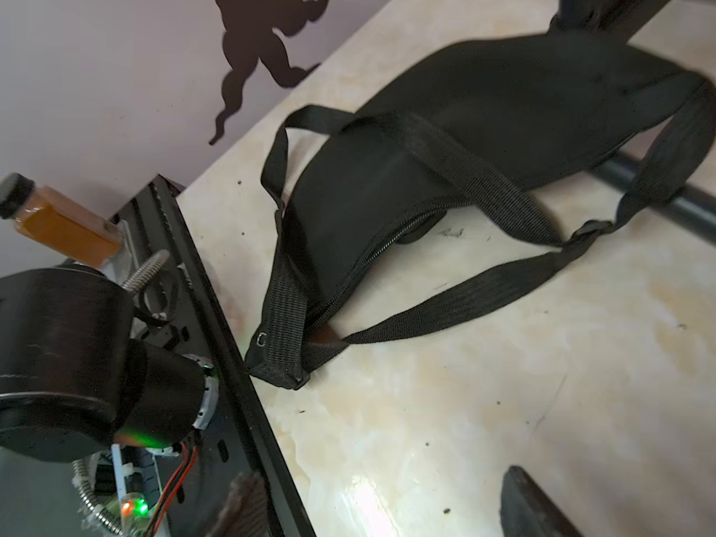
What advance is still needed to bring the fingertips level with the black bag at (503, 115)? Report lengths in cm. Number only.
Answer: 20.4
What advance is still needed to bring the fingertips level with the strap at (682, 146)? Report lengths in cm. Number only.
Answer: 13.7
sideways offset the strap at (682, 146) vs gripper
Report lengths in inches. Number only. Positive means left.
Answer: -6.0
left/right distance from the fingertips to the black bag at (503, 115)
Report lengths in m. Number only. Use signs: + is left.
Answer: -0.078
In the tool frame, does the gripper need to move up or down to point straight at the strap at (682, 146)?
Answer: up
